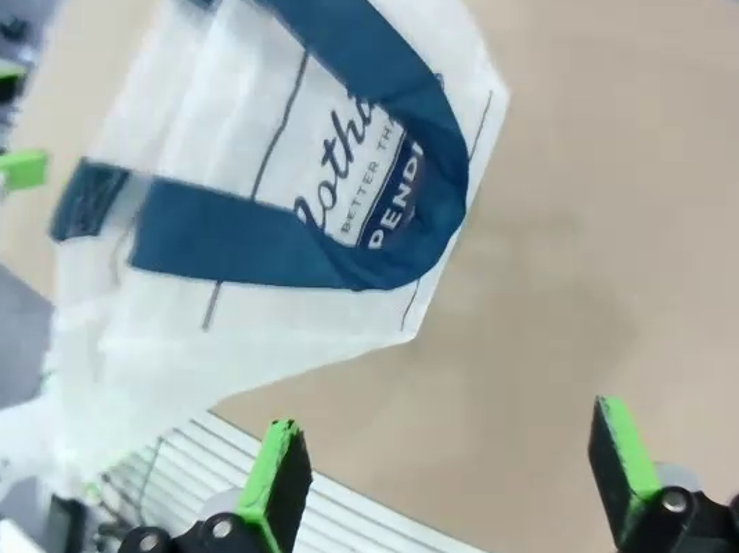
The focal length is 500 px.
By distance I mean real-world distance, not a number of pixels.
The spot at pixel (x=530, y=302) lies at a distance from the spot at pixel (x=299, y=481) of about 33.5 centimeters.
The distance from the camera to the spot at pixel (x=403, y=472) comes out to 45.4 centimeters.
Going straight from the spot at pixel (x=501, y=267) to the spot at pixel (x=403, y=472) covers 21.3 centimeters.
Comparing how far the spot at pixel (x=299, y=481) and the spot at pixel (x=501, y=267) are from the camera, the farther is the spot at pixel (x=501, y=267).
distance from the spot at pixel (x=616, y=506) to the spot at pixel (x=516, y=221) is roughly 35.1 centimeters
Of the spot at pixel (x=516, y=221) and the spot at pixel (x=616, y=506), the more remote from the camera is the spot at pixel (x=516, y=221).
